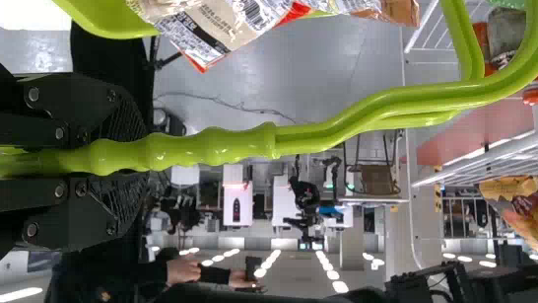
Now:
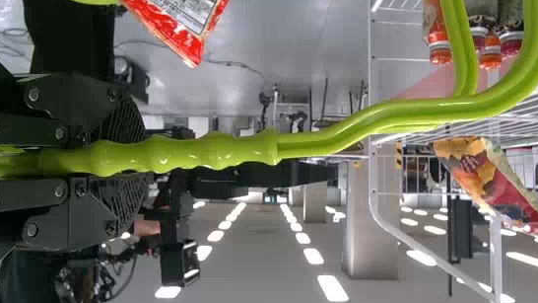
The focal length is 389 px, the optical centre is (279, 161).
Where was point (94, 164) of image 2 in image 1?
moved
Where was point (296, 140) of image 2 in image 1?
moved
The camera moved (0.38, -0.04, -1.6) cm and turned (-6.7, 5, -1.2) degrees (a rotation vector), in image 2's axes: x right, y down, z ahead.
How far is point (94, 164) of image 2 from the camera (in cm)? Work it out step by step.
Same point in image 1: it moved, so can't triangulate
Depth: about 14.9 cm
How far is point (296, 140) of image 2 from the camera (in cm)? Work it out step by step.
Same point in image 1: it moved, so can't triangulate
Depth: about 15.5 cm
